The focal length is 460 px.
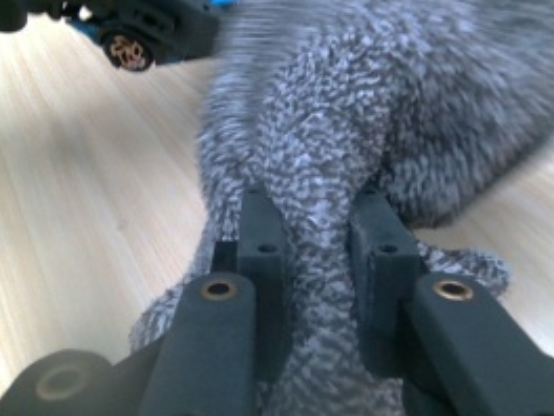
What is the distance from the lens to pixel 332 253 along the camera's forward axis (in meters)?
0.087

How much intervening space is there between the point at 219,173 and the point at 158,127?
0.152 m

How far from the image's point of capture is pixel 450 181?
0.105 metres

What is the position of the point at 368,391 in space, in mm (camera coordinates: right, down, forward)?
(16, 33, 84)

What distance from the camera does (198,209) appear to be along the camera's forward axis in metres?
0.209

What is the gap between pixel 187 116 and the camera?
0.250 m

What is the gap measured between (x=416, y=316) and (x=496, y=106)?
51mm

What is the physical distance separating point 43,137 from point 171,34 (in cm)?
15.3

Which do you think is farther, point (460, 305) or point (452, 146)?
point (452, 146)

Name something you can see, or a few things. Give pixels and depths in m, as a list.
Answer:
- grey cloth [391,76]: 0.091 m

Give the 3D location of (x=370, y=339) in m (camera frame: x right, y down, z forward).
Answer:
(0.016, 0.022, 0.079)

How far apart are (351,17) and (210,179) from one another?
51mm

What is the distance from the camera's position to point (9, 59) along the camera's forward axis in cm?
35.2

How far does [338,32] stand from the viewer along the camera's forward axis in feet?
0.313

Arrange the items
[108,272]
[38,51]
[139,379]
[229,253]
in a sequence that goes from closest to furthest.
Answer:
[139,379], [229,253], [108,272], [38,51]

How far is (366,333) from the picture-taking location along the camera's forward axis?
0.080 m

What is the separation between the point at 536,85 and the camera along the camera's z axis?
0.093m

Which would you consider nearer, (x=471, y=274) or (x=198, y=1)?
(x=471, y=274)
